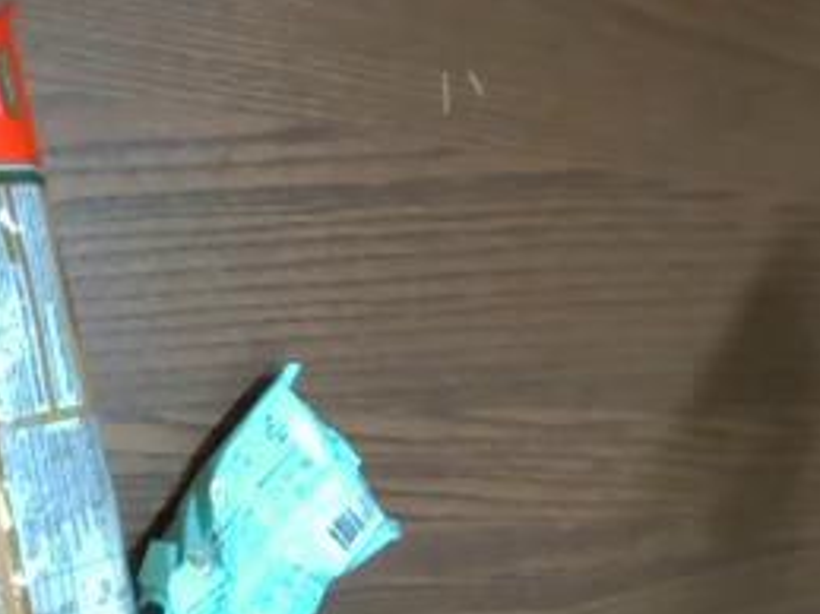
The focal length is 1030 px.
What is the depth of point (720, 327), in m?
0.544
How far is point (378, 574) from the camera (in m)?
0.423
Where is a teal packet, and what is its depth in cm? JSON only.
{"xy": [277, 526], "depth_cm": 37.4}
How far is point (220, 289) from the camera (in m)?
0.402
